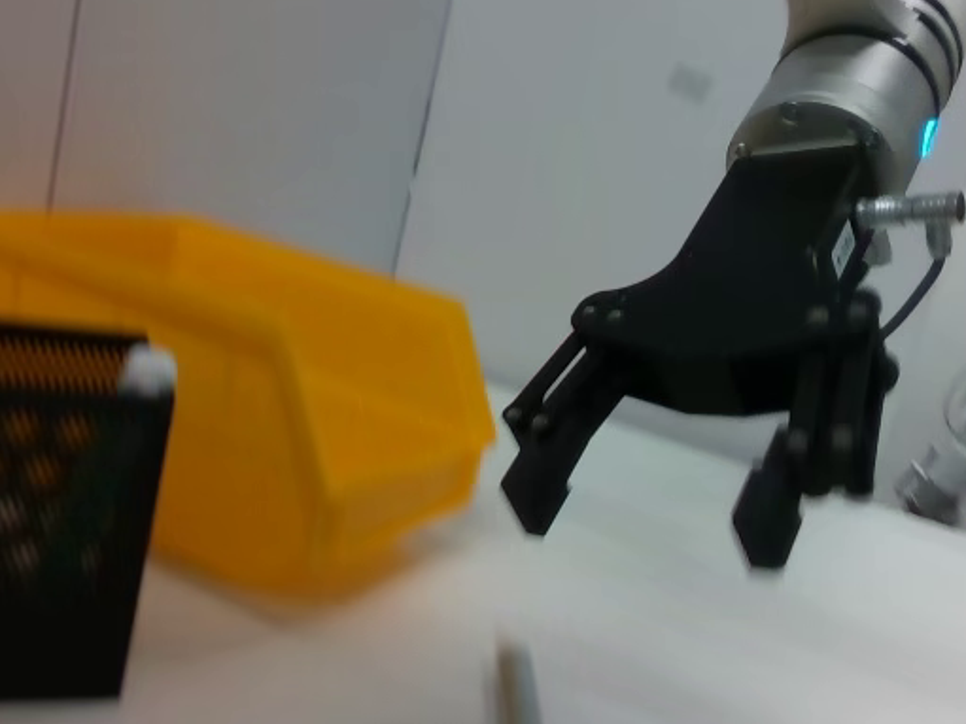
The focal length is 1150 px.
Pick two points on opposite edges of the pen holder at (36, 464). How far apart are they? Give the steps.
Physical size ≈ 12.3 cm
Opposite edges: (8, 697), (54, 330)
Size in pixels = √((54 - 8)² + (697 - 330)²) = 370 px
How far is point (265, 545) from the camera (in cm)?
45.9
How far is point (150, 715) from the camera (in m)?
0.377
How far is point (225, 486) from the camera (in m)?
0.466
